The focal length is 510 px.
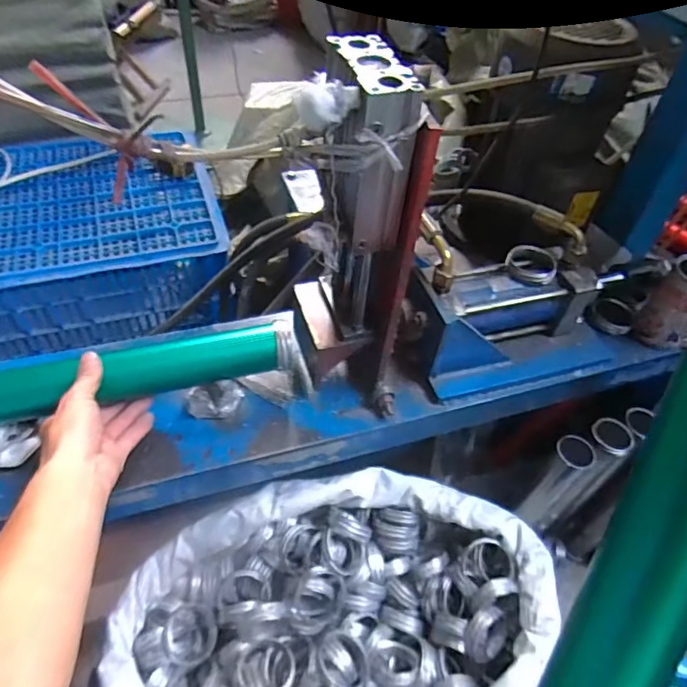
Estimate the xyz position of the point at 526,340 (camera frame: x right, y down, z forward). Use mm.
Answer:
(230, -4, 641)

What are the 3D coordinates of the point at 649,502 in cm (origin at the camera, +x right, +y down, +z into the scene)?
(15.9, 8.3, 26.4)

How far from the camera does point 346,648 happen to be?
0.54 metres

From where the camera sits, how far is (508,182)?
29.43 inches

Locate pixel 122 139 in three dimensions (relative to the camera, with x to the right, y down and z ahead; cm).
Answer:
(-17.3, -15.9, 39.7)

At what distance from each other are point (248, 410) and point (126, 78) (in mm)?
1946

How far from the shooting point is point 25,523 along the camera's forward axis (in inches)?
14.07

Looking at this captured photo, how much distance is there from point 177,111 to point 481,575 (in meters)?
2.01

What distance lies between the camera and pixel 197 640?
22.10 inches

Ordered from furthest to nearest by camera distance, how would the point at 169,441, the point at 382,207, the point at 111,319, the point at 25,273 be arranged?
the point at 111,319, the point at 25,273, the point at 169,441, the point at 382,207

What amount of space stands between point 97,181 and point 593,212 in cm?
90.6

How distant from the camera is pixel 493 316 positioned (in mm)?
606

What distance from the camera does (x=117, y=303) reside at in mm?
944

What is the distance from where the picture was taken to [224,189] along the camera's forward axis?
1.38m

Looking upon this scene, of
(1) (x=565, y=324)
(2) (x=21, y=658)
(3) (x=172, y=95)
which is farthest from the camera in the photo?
(3) (x=172, y=95)

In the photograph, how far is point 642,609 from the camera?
25.7 centimetres

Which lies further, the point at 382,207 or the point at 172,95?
the point at 172,95

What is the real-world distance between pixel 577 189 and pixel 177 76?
193.3 centimetres

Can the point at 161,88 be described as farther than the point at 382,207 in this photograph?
Yes

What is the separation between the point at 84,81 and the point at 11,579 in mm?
986

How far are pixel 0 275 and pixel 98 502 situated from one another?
63.2cm

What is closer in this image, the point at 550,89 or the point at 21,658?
the point at 21,658

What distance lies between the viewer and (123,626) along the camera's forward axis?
1.723ft
